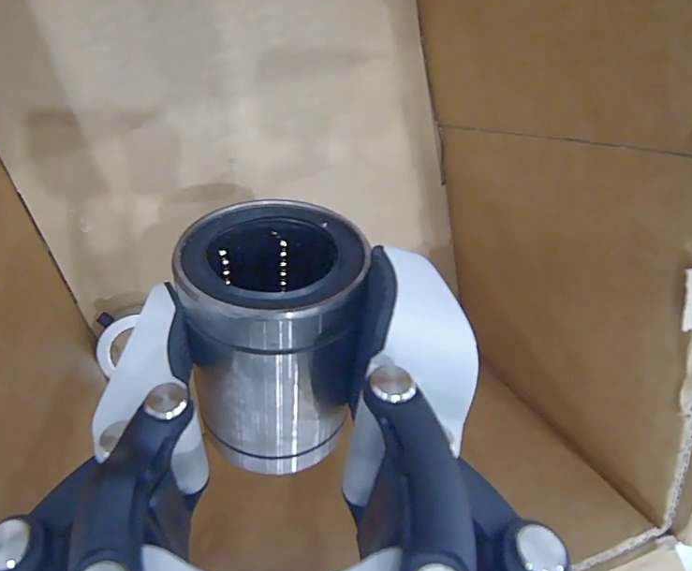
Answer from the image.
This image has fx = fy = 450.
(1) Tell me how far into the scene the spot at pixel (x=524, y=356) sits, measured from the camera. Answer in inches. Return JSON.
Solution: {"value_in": 9.7}
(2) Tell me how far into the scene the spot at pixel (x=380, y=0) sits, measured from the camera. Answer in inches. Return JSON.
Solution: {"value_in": 8.5}
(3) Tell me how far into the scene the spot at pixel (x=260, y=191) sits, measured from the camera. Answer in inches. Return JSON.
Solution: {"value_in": 9.2}
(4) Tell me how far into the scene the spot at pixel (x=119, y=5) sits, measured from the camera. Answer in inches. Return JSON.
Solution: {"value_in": 7.2}
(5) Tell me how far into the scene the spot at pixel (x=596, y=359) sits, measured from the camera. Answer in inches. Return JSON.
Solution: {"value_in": 7.6}
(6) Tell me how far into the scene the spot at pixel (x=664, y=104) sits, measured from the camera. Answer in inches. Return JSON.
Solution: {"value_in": 5.0}
